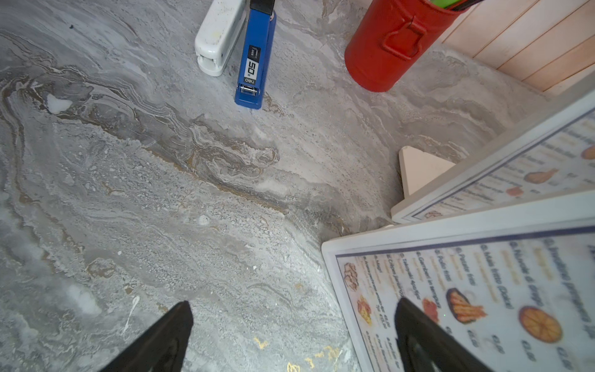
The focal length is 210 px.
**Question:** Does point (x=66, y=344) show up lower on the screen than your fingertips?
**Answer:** Yes.

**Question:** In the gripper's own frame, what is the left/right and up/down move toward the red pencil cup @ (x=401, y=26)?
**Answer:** Right by 117 mm, then up by 134 mm.

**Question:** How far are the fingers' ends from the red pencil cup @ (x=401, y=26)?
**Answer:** 275 mm.

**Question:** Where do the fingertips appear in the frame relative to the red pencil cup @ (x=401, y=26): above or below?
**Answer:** Below.

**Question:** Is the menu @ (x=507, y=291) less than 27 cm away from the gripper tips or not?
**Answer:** Yes.

